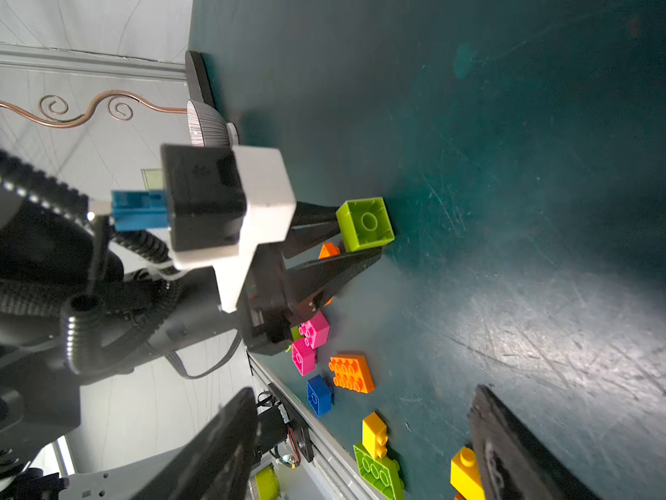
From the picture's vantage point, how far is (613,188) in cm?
9.6

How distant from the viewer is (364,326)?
26.9 cm

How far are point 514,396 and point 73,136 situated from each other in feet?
3.014

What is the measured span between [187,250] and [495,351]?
164 mm

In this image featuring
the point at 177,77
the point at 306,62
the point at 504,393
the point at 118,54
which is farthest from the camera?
the point at 177,77

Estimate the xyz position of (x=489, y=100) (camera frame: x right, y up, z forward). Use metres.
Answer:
(0.077, 0.068, 0.129)

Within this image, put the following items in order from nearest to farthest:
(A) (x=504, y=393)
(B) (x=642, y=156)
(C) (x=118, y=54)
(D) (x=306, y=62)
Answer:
(B) (x=642, y=156) → (A) (x=504, y=393) → (D) (x=306, y=62) → (C) (x=118, y=54)

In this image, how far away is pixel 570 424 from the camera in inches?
5.00

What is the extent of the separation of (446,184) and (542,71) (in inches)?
2.54

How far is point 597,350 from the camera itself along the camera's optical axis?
0.111 meters

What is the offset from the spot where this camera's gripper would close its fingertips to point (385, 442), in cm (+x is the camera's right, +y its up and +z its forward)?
(4.3, -12.4, 17.6)

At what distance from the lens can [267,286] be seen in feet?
0.571

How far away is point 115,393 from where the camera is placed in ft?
2.399

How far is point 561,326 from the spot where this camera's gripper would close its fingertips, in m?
0.101

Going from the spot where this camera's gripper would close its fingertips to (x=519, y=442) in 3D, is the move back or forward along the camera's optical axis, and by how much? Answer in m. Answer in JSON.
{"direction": "back", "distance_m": 0.028}

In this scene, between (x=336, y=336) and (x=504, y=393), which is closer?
(x=504, y=393)

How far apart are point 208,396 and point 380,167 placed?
0.834 m

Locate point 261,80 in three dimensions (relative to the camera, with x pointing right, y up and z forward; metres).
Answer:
(-0.089, 0.202, 0.365)

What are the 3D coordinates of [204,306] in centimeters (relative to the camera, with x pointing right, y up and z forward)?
(-8.6, -3.6, 20.2)

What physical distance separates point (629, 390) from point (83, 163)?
929mm

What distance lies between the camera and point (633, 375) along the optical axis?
10.2 centimetres

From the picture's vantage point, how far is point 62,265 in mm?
150

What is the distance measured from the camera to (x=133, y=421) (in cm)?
74.5

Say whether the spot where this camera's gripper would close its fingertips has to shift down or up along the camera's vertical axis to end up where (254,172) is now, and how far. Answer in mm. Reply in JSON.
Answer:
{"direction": "up", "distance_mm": 78}

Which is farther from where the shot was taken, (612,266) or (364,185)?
(364,185)

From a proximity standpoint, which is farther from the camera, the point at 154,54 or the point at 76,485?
the point at 154,54

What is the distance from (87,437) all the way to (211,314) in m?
0.775
